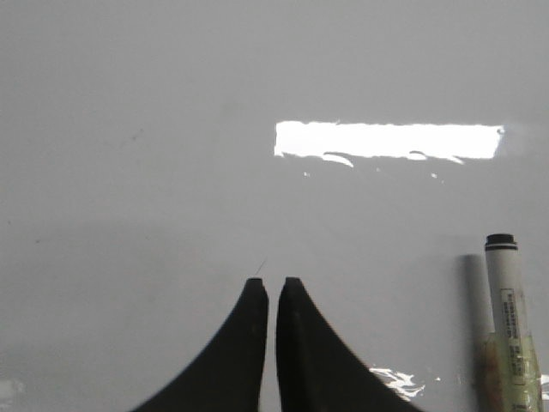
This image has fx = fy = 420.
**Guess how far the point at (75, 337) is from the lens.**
19.8 centimetres

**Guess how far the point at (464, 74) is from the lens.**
26.9 centimetres

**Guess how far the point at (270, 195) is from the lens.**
23.0 centimetres

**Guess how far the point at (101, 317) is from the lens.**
20.2 centimetres

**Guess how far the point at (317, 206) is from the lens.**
23.1 centimetres

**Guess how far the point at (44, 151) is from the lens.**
22.1 centimetres

